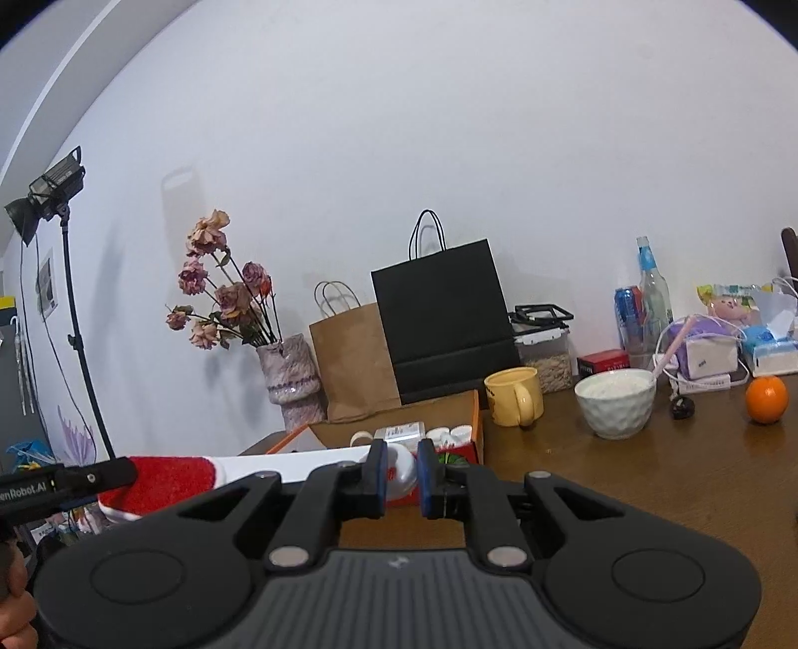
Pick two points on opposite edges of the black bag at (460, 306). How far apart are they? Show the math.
Real size ~ 25.1 cm
Opposite edges: (383, 326), (502, 296)
Apparent size = sqrt((502 - 383)**2 + (326 - 296)**2) = 123 px
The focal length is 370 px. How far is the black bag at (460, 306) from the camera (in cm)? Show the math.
Distance from the camera = focal length * real size / apparent size = 370 * 25.1 / 123 = 75.5 cm
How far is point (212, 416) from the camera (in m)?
1.113
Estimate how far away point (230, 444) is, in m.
1.114
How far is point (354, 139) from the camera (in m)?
0.803
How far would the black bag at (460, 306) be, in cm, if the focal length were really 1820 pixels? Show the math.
Distance from the camera = focal length * real size / apparent size = 1820 * 25.1 / 123 = 371.4 cm
